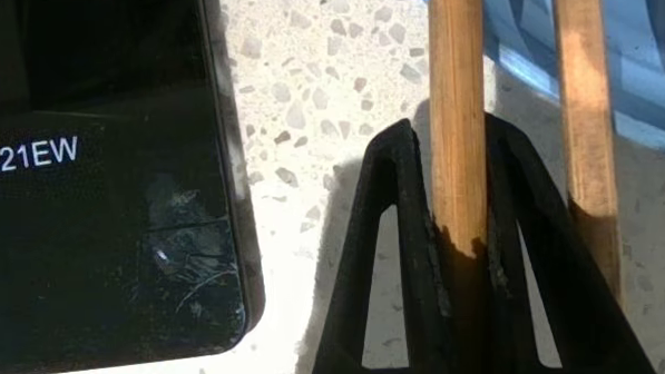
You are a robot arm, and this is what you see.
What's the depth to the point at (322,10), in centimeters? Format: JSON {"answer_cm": 14.7}
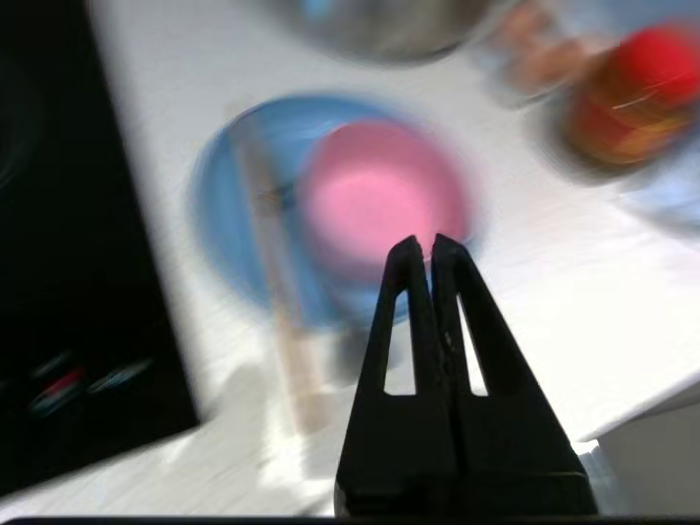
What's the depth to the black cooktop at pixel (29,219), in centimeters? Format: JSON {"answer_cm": 31.6}
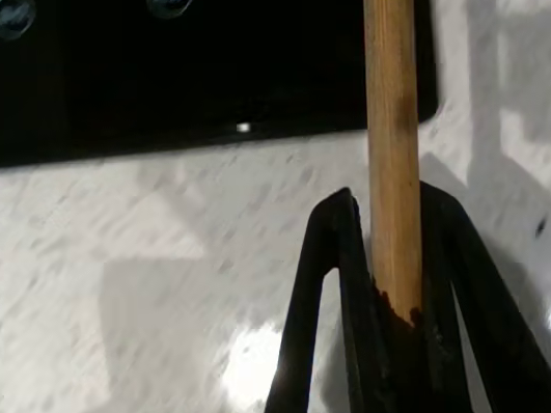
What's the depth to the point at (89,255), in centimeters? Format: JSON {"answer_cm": 20.7}
